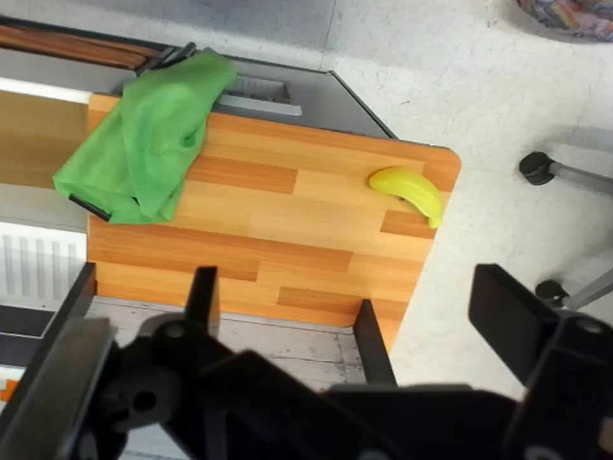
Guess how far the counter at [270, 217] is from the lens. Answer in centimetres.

53.2 cm or so.

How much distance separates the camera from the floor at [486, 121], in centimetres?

About 123.2 cm from the camera.

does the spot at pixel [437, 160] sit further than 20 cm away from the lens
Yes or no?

yes

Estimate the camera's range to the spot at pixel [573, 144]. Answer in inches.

Close to 50.9 in.

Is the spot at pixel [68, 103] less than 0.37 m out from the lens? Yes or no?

no

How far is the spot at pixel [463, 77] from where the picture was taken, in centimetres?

Maybe 116.7 cm.

